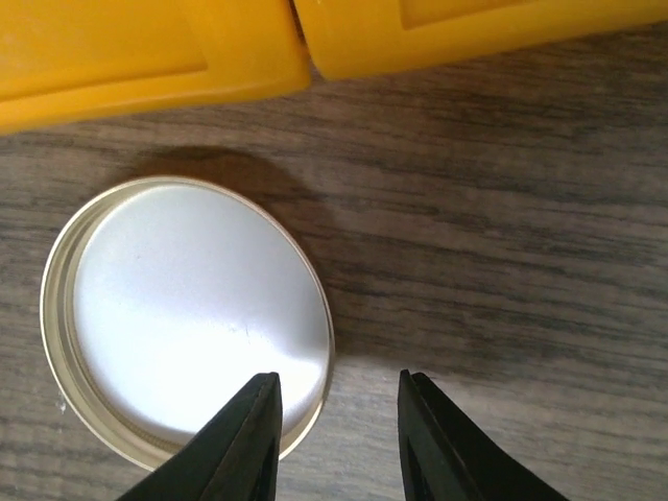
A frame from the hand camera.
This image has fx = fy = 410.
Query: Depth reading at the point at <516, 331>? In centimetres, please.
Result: 10.4 centimetres
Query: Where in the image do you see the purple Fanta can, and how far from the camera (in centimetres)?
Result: No purple Fanta can in this image
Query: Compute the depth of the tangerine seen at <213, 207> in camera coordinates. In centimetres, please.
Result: No tangerine in view
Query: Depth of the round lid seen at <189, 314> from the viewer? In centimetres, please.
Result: 11.7 centimetres
